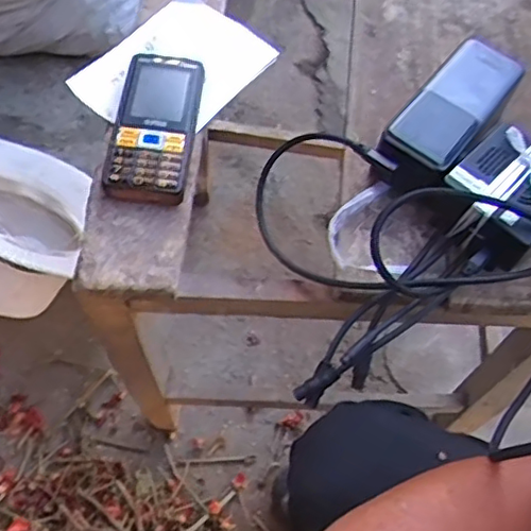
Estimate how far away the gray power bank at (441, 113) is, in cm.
48.2
